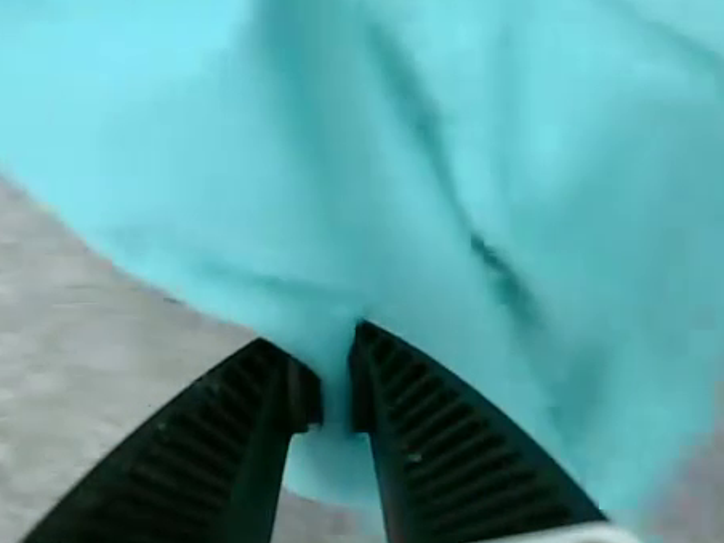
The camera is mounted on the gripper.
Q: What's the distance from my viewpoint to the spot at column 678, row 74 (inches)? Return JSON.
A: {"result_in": 5.2}
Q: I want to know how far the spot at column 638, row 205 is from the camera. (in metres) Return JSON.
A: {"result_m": 0.142}
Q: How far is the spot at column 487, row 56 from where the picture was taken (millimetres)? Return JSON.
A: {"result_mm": 130}
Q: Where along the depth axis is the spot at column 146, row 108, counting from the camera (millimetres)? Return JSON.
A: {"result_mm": 125}
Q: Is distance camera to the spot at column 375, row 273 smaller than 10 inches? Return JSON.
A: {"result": true}
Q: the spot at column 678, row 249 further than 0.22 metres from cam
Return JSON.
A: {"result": false}
